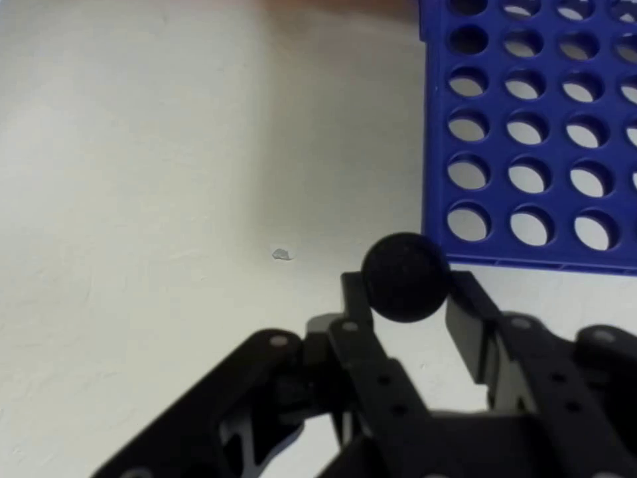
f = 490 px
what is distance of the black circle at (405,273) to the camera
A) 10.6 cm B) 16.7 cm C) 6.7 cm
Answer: B
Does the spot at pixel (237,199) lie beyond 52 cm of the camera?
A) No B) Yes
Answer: A
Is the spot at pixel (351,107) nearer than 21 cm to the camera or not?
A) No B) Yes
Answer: A
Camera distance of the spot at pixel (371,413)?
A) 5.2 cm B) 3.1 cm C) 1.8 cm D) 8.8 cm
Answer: D
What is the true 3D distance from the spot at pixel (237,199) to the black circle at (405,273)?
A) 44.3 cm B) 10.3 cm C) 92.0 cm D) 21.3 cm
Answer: D
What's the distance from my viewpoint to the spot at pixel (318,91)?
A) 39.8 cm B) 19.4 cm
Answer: A
